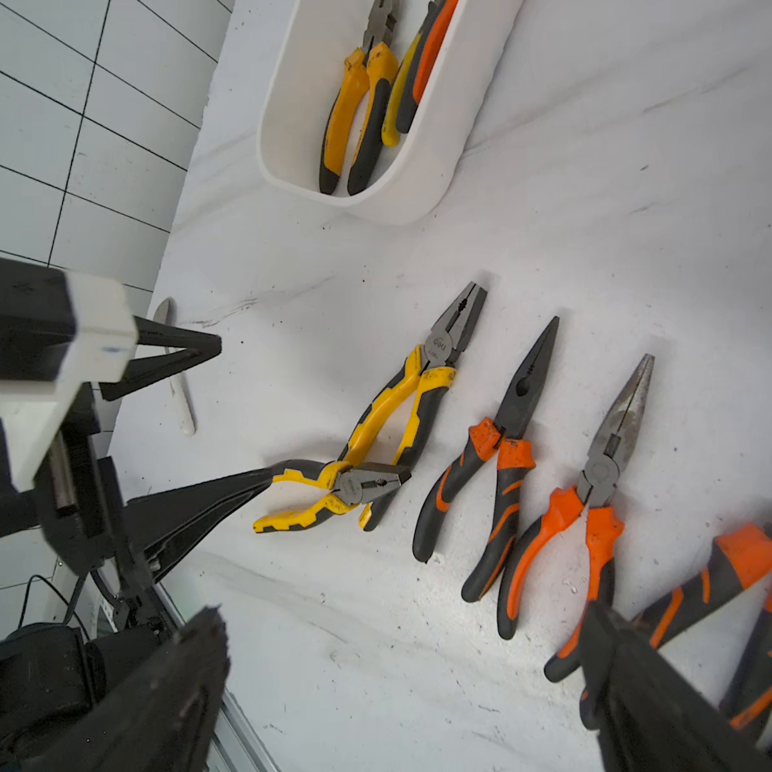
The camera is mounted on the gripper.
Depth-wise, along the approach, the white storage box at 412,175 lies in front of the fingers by 23 cm.
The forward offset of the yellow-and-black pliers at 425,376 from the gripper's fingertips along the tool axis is 19 cm.
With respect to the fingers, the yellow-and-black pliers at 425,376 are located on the right.
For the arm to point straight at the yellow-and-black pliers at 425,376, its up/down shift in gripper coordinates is 3 cm down.
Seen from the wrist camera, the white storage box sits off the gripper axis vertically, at 8 cm up.
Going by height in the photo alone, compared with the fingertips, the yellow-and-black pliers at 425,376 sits higher.
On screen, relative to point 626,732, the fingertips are higher.
